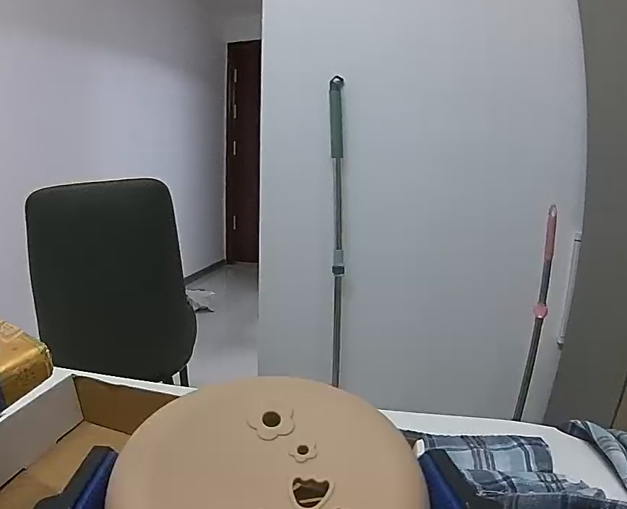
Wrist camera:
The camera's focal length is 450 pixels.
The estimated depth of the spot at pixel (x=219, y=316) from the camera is 114.9 inches.
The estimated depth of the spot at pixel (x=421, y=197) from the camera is 48.3 inches.
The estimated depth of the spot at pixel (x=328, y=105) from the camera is 49.0 inches.
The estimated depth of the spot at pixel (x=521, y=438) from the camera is 11.8 inches.
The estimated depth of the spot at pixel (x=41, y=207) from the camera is 33.0 inches.
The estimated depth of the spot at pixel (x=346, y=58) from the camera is 47.6 inches.
